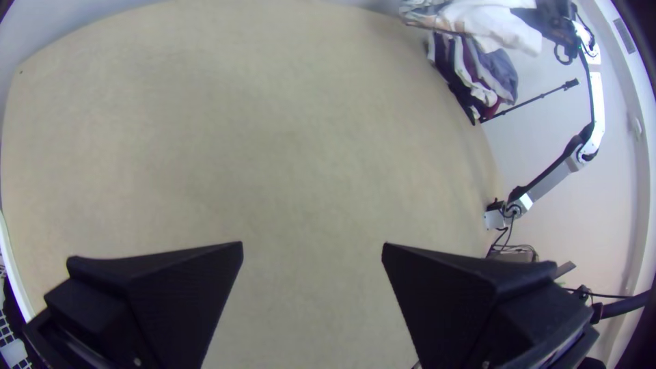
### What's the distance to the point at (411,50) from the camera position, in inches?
21.7 in

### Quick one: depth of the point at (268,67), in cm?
30.5 cm

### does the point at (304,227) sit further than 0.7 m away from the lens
No

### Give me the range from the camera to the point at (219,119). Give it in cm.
25.6 cm

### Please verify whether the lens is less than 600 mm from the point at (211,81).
Yes

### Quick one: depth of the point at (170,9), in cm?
24.5 cm

